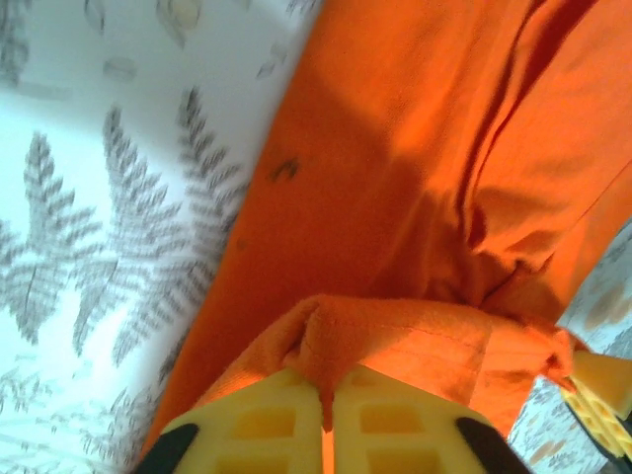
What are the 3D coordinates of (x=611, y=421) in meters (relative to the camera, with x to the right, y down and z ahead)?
(0.164, 0.103, 0.213)

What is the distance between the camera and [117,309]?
119mm

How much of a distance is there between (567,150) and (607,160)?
0.035m

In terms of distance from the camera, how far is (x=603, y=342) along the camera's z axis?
0.348 meters

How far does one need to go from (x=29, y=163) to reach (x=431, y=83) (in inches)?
4.65

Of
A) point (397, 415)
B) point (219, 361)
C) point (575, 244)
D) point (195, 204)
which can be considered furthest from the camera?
point (575, 244)

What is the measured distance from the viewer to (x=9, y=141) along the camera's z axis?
0.289 feet

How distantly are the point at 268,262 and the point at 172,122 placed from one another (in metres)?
0.053

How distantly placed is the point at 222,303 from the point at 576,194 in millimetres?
169

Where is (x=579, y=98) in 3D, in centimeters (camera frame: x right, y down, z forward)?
(11.1, -6.0, 16.3)

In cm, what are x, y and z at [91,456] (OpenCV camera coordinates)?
(-8.5, 8.1, 14.1)

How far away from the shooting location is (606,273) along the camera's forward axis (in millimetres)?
280

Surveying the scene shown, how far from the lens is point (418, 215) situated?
0.150 metres

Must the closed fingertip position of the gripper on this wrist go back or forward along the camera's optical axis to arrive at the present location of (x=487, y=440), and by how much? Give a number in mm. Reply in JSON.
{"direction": "back", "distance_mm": 37}

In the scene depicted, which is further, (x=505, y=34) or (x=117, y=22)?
(x=505, y=34)

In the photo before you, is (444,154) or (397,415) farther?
(444,154)

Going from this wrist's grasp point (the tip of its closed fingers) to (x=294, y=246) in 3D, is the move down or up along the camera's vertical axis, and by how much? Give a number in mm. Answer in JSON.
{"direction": "up", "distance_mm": 31}

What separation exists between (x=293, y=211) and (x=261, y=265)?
2.1 centimetres

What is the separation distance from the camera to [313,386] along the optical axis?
3.01 inches

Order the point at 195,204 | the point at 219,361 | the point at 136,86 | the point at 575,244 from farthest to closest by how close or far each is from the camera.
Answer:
the point at 575,244
the point at 219,361
the point at 195,204
the point at 136,86

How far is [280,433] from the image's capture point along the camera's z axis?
0.071 metres

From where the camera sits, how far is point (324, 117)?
4.66 inches

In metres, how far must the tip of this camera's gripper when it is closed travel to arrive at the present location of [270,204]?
0.057

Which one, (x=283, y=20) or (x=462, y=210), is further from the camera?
(x=462, y=210)

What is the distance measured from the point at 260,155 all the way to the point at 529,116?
0.113 m

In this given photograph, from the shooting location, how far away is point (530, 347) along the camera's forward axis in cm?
20.8

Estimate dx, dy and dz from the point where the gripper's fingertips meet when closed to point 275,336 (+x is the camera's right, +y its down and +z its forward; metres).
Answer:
(-0.013, -0.009, 0.007)
